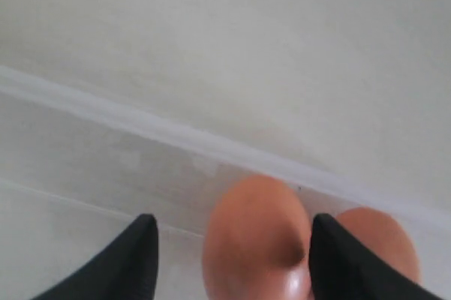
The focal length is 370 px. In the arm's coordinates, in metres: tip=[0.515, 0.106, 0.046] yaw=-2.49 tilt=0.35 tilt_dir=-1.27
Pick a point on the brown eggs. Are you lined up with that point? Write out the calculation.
Brown eggs: at (251, 262)
Going straight down, the gripper lands at: (235, 235)
Gap right in the picture ≈ 0.005 m
Gap up in the picture ≈ -0.008 m
Picture right, in the arm's axes = (cos(yaw), sin(yaw)) = (cos(-2.49), sin(-2.49)) = (-0.795, -0.606)
Picture up, in the arm's axes = (-sin(yaw), cos(yaw)) = (0.606, -0.795)
Move = gap right × picture right + gap up × picture up = 0.005 × (-0.795, -0.606) + (-0.008) × (0.606, -0.795) = (-0.009, 0.003) m
Target = tip + move = (0.515, 0.106) + (-0.009, 0.003) = (0.506, 0.109) m
Length of the move = √((-0.009)² + 0.003²) = 0.009 m
Lined up (within 0.02 m)? 0.009 < 0.02, so yes
